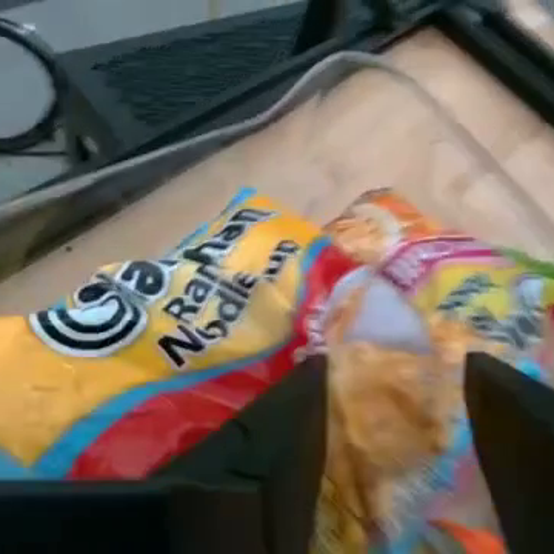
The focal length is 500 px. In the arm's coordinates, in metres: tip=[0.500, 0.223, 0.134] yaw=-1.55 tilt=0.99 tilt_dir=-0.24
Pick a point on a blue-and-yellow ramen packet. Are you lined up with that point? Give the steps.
Blue-and-yellow ramen packet: at (143, 339)
Going straight down, the gripper lands at: (348, 408)
Offset right in the image ≈ -0.053 m
Offset up in the image ≈ 0.009 m
Image right, in the arm's axes = (cos(yaw), sin(yaw)) = (cos(-1.55), sin(-1.55)) = (0.021, -1.000)
Image up, in the arm's axes = (-sin(yaw), cos(yaw)) = (1.000, 0.021)
Move = offset right × image right + offset up × image up = -0.053 × (0.021, -1.000) + 0.009 × (1.000, 0.021) = (0.008, 0.053) m
Goal = tip + move = (0.500, 0.223) + (0.008, 0.053) = (0.508, 0.276) m
Distance to move = √(0.008² + 0.053²) = 0.054 m
Lined up (within 0.02 m)? 0.054 ≥ 0.02, so no
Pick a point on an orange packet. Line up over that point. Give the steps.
Orange packet: at (380, 383)
Going straight down, the gripper lands at: (348, 408)
Offset right in the image ≈ 0.009 m
Offset up in the image ≈ 0.007 m
Image right, in the arm's axes = (cos(yaw), sin(yaw)) = (cos(-1.55), sin(-1.55)) = (0.021, -1.000)
Image up, in the arm's axes = (-sin(yaw), cos(yaw)) = (1.000, 0.021)
Move = offset right × image right + offset up × image up = 0.009 × (0.021, -1.000) + 0.007 × (1.000, 0.021) = (0.007, -0.009) m
Goal = tip + move = (0.500, 0.223) + (0.007, -0.009) = (0.507, 0.214) m
Distance to move = √(0.007² + (-0.009)²) = 0.011 m
Lined up before the move (within 0.02 m)? 0.011 < 0.02, so yes
